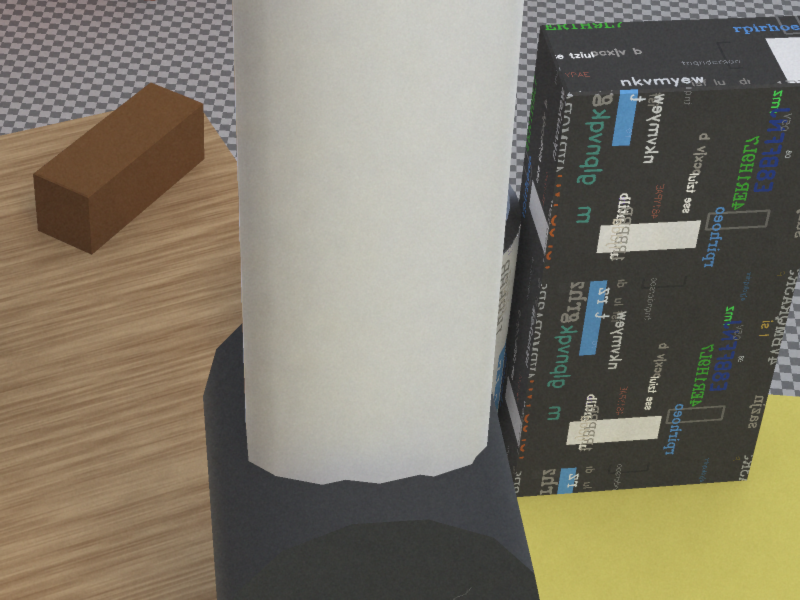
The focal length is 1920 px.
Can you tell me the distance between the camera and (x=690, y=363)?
0.638m

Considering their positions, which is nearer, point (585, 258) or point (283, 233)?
point (283, 233)

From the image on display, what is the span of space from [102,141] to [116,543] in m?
0.190

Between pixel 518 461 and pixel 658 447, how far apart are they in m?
0.049

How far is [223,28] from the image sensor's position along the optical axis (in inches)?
95.31

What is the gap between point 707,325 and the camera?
62.8cm

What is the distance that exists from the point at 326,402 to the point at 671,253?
0.250 m

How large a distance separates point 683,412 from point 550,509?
5.8 centimetres

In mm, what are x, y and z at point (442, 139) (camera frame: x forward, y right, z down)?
(339, 8, -28)

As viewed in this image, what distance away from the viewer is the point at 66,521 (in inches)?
25.55

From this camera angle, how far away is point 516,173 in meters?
2.223

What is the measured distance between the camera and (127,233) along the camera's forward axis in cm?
76.8

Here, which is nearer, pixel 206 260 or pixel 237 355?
pixel 237 355

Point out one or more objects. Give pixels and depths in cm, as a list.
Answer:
- block (119, 167): 75.2 cm

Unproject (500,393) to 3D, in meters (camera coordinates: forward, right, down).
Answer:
(0.679, 0.036, 0.033)

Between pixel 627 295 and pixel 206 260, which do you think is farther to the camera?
pixel 206 260

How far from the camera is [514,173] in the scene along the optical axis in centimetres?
222.3

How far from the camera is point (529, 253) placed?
2.032 ft
